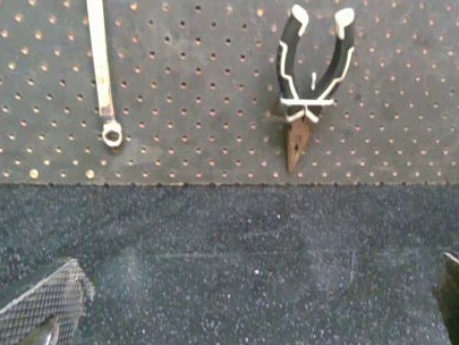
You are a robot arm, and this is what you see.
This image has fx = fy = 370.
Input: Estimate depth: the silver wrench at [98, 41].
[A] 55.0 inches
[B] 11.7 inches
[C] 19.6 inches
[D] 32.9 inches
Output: [B] 11.7 inches
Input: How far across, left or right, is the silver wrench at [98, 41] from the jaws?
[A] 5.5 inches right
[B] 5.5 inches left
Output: [B] 5.5 inches left
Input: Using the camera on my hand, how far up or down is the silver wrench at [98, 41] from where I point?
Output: 0.6 inches up
